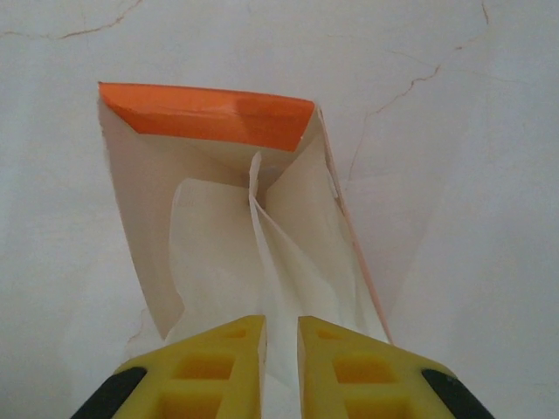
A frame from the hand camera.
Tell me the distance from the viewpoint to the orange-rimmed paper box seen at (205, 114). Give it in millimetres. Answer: 79 mm
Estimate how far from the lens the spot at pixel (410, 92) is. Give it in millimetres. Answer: 212 mm
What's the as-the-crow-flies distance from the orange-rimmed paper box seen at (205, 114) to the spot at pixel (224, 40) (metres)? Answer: 0.159 m
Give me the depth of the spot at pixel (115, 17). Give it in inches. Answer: 8.4 in
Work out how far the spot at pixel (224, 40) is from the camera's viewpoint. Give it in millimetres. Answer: 213 mm
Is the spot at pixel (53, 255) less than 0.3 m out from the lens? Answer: yes
